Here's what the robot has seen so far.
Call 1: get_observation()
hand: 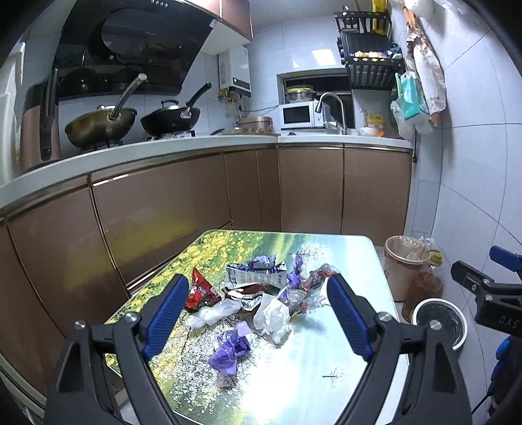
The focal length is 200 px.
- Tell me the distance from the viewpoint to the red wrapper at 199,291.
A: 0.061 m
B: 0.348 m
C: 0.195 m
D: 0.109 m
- B
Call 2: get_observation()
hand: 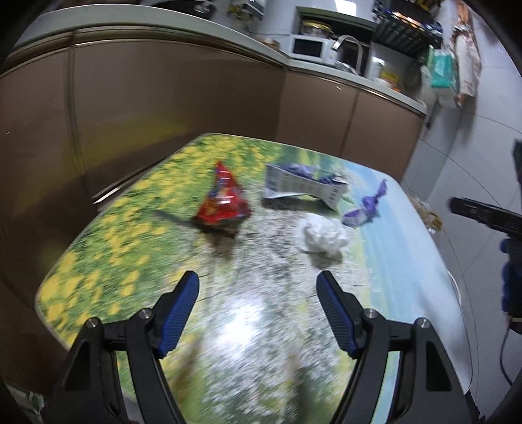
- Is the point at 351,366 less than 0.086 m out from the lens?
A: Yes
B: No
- B
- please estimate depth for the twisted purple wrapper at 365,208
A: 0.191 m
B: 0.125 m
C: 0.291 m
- C
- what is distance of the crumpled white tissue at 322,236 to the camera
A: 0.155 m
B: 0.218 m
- B
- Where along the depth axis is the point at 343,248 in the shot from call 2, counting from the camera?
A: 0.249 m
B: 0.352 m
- A
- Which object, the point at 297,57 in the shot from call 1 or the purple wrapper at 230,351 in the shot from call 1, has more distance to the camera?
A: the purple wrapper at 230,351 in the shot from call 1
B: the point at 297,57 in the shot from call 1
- B
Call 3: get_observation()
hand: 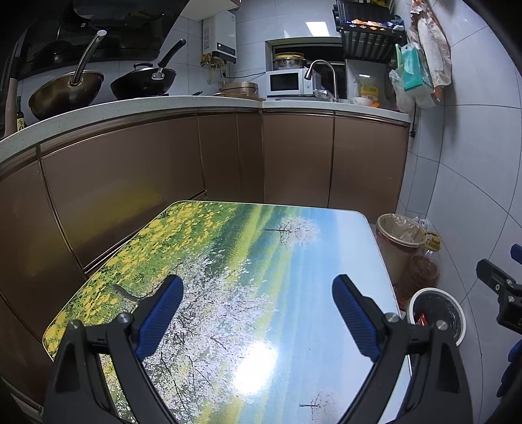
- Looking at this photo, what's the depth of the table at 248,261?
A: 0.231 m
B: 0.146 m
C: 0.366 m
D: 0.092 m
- C
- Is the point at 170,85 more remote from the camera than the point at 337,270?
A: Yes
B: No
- A
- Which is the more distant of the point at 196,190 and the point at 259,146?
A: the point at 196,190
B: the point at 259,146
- B
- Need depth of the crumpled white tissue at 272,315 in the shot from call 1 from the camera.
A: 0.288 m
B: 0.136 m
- A
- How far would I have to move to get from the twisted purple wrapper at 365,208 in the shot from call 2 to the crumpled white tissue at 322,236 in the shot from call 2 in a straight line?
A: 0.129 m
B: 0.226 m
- A
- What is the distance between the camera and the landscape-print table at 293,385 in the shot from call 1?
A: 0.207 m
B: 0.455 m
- A
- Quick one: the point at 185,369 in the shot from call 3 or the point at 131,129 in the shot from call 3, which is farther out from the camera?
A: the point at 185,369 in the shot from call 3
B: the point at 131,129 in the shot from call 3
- B
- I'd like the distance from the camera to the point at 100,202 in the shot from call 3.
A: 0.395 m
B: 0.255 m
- A
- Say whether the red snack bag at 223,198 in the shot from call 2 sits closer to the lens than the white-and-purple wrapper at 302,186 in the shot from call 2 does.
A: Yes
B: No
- A
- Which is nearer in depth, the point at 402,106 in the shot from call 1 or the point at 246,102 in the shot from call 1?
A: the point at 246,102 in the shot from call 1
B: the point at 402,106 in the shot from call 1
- B
